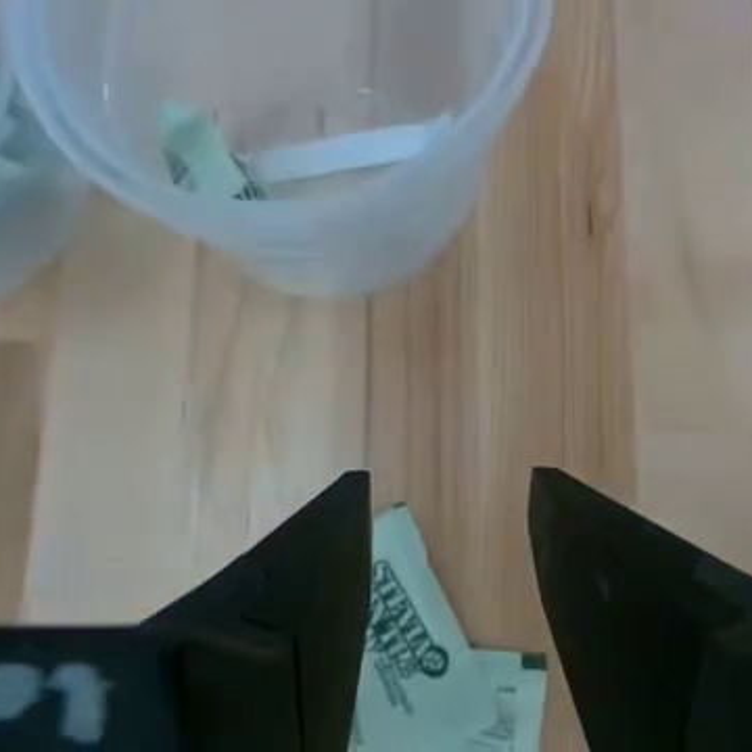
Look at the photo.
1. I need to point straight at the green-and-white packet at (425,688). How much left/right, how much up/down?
Left by 0.3cm and down by 7.7cm
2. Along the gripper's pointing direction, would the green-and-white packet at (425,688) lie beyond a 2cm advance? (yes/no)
Yes
